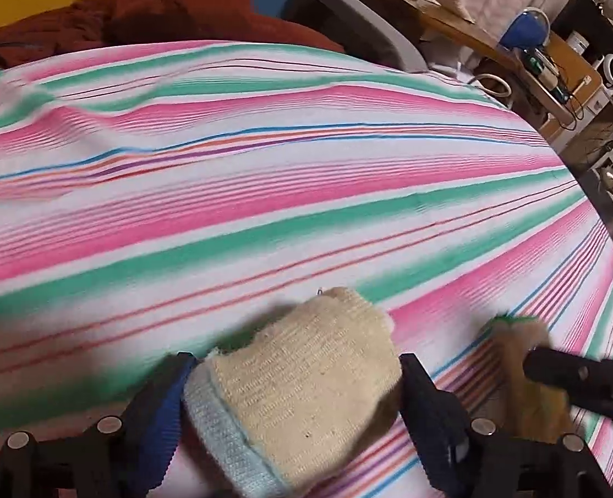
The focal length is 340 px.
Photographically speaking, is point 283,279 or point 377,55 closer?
point 283,279

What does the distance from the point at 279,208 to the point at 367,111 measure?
0.134 m

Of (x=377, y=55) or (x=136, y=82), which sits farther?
(x=377, y=55)

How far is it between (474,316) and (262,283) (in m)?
0.129

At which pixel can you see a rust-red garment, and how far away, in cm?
(170, 9), 24.1 cm

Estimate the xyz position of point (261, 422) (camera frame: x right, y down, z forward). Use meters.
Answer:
(-0.011, 0.045, 0.079)

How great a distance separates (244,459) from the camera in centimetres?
7.5

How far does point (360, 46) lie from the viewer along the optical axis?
0.542m

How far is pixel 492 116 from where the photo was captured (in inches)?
15.15

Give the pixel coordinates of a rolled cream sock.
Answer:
(302,376)

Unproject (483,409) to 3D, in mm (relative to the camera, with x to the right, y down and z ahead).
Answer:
(98, 86, 152)

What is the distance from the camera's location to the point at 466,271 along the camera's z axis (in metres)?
0.202

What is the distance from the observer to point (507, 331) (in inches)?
6.75

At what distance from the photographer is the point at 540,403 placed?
0.141 metres

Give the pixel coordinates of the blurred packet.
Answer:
(516, 349)

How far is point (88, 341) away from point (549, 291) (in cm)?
31.6

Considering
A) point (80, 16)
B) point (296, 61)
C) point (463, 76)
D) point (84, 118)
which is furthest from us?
point (463, 76)

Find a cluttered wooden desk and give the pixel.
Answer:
[573, 68]

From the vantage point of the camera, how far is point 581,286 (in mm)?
262

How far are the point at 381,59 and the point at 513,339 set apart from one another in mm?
475

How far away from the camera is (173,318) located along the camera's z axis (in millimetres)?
126
